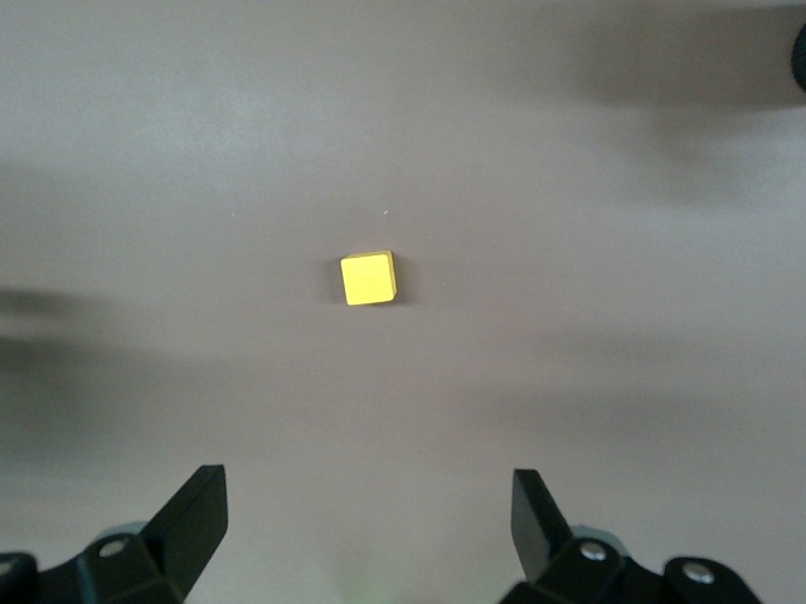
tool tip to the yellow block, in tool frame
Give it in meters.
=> It's 0.025 m to the left, 0.051 m up and 0.350 m forward.
